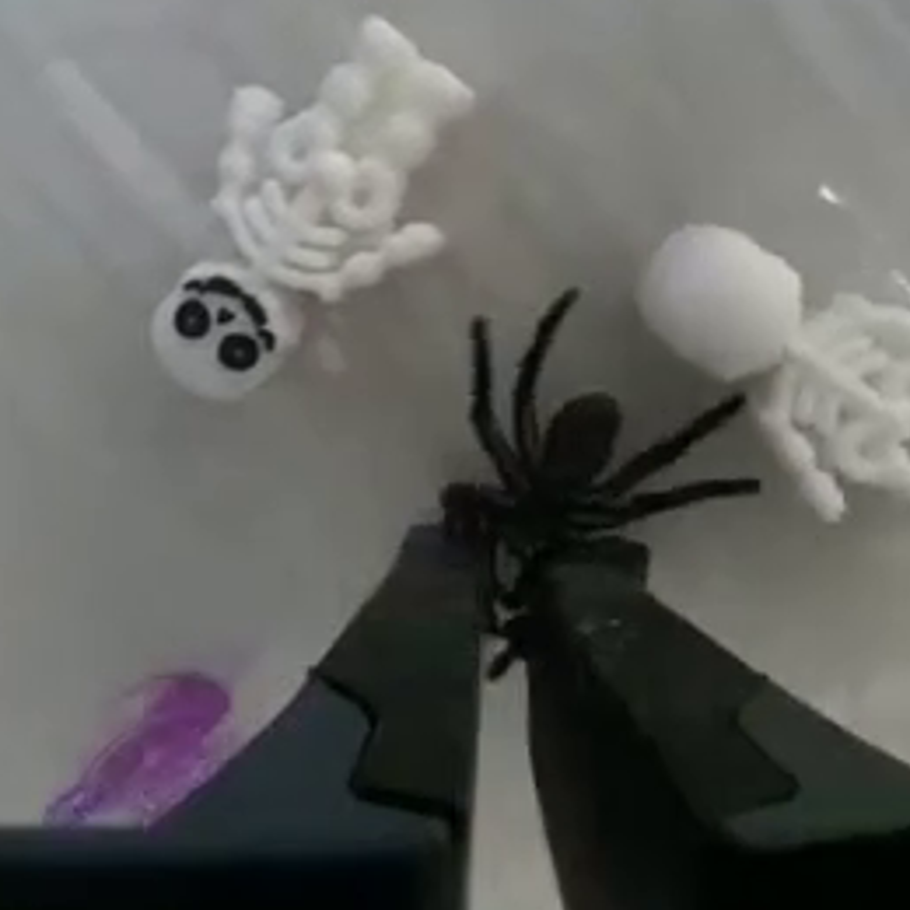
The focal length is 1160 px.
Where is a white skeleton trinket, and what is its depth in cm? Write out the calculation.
Position in the image: (838, 369)
Edge pixels: (798, 480), (873, 303)
Size in pixels = √((873 - 798)² + (480 - 303)²) = 192 px
True size ≈ 1.6 cm
Depth = focal length × true size / size in pixels = 1160 × 1.6 / 192 = 9.7 cm
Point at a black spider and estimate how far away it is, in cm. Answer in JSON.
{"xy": [558, 502], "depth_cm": 10.6}
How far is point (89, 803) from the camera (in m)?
0.12
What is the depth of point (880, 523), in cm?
10.4
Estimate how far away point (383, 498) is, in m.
0.11
